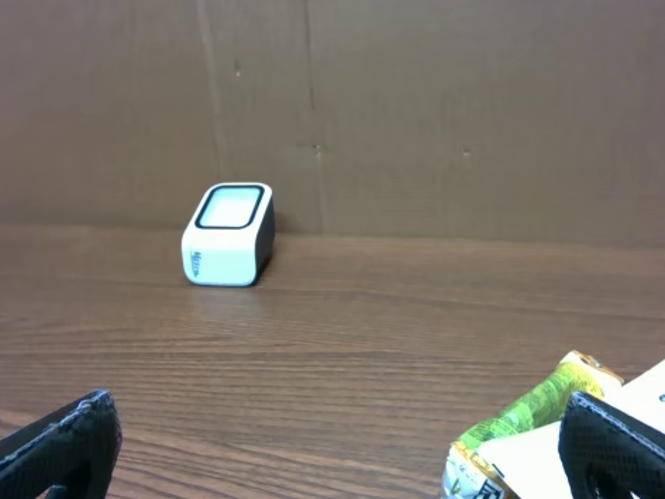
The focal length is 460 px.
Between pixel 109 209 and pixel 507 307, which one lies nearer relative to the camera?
pixel 507 307

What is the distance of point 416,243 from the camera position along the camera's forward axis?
0.616 meters

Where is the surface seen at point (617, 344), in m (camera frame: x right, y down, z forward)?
(0.251, 0.084, 0.397)

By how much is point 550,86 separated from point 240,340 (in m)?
0.445

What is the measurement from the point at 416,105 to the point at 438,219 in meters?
0.154

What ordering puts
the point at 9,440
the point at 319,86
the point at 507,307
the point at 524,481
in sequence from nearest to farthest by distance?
the point at 9,440
the point at 524,481
the point at 507,307
the point at 319,86

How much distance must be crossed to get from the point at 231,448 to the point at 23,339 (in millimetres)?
286

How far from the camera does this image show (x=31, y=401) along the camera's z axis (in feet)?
1.247

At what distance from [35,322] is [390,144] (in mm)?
461

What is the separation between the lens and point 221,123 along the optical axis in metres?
0.639

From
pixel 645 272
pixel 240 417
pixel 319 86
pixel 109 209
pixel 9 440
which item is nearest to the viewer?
pixel 9 440

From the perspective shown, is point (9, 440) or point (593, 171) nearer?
point (9, 440)

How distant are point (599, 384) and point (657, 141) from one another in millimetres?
378

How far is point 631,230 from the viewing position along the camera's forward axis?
0.564 metres

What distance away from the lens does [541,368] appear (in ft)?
1.236

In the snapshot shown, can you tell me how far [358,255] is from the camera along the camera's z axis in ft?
1.938

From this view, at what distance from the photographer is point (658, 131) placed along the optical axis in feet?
1.683

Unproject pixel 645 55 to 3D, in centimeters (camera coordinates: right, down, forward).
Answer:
(34.0, -21.0, 48.7)

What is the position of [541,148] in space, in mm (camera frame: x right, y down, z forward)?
(255, -123, 551)

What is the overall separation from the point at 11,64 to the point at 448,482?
804 mm

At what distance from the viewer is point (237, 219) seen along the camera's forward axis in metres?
0.543

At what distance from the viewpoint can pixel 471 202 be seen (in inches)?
23.59

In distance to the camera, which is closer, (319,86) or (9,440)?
(9,440)
